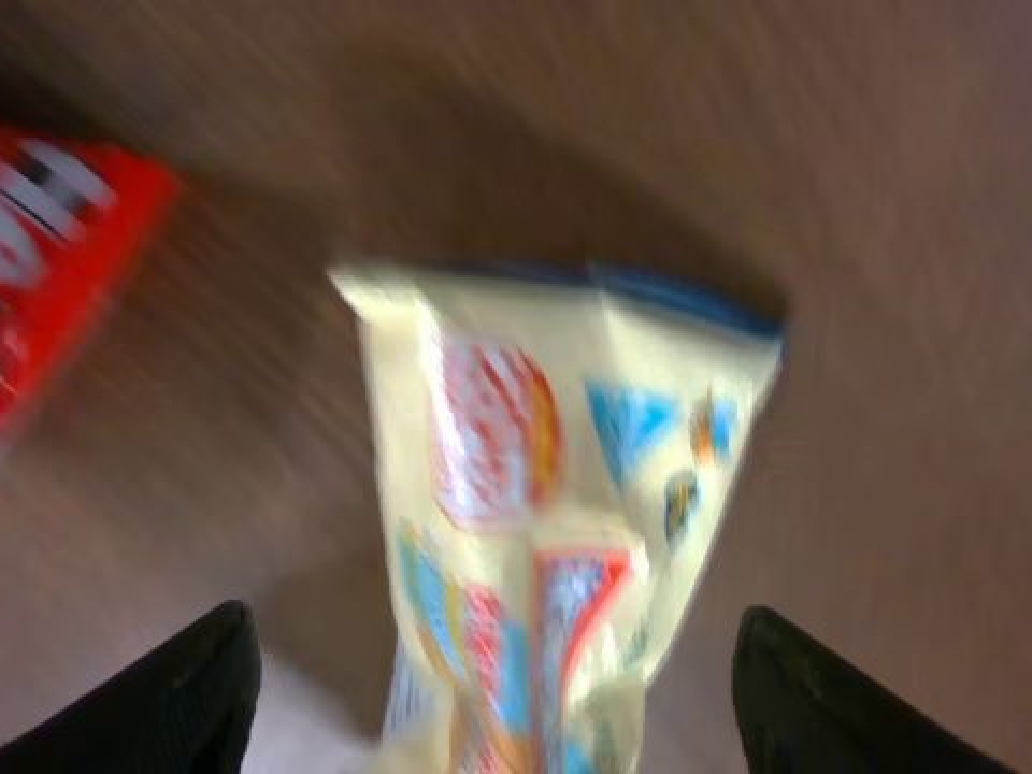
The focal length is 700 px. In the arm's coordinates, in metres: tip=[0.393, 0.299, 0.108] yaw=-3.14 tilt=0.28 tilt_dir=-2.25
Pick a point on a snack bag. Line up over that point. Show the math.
Snack bag: at (568, 388)
Going straight down, the gripper lands at: (425, 421)
Offset right in the picture ≈ 0.032 m
Offset up in the picture ≈ 0.017 m
Picture right, in the arm's axes = (cos(yaw), sin(yaw)) = (cos(-3.14), sin(-3.14)) = (-1.000, -0.002)
Picture up, in the arm's axes = (-sin(yaw), cos(yaw)) = (0.002, -1.000)
Move = offset right × picture right + offset up × picture up = 0.032 × (-1.000, -0.002) + 0.017 × (0.002, -1.000) = (-0.032, -0.017) m
Goal = tip + move = (0.393, 0.299) + (-0.032, -0.017) = (0.361, 0.282) m
Length of the move = √((-0.032)² + (-0.017)²) = 0.036 m
Lined up before moving (within 0.02 m)? 0.036 ≥ 0.02, so no
